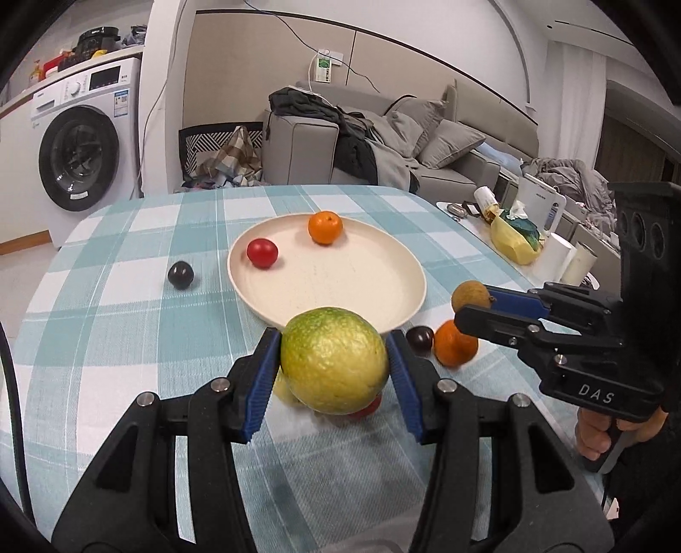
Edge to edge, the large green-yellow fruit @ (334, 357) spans 4 centimeters.
